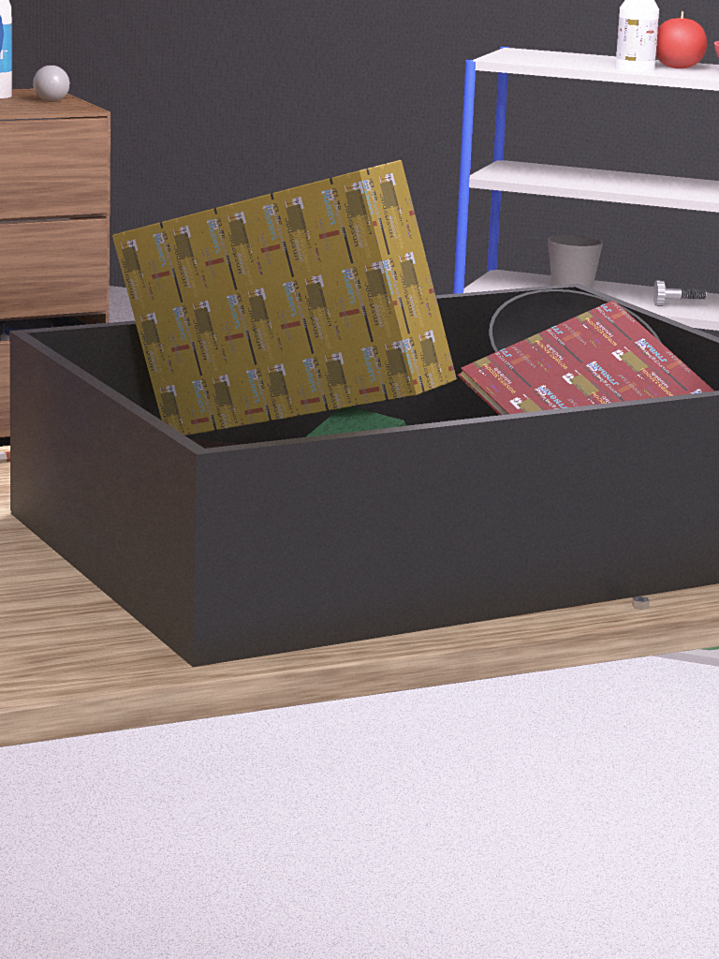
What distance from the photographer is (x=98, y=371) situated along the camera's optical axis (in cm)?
212.4

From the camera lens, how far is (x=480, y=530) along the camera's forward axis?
1.89 meters

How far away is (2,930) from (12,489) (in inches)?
32.67

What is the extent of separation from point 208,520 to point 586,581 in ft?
1.18

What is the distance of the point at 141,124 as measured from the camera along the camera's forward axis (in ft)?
19.13

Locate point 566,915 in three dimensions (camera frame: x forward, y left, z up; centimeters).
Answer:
(285.1, -25.1, -52.7)

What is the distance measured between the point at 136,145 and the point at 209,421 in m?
3.88

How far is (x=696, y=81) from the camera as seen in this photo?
341.4 centimetres

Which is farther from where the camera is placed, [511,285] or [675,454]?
[511,285]

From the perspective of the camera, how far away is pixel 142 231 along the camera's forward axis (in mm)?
2069

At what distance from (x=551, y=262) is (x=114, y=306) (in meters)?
2.33

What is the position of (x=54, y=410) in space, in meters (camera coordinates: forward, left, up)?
(2.005, 0.259, 0.059)

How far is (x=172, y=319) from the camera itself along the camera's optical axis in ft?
6.80

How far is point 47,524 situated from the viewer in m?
2.05

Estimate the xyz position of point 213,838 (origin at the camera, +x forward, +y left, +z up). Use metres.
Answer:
(3.012, 0.186, -0.459)

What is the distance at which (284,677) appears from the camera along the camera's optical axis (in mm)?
1800

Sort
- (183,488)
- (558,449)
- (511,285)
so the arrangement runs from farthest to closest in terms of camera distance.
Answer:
(511,285)
(558,449)
(183,488)

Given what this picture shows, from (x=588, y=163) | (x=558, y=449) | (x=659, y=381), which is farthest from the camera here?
(x=588, y=163)

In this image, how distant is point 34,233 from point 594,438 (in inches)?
73.23

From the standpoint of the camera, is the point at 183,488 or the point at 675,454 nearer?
the point at 183,488

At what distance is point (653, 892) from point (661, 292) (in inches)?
40.45

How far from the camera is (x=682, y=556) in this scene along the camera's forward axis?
200.2cm
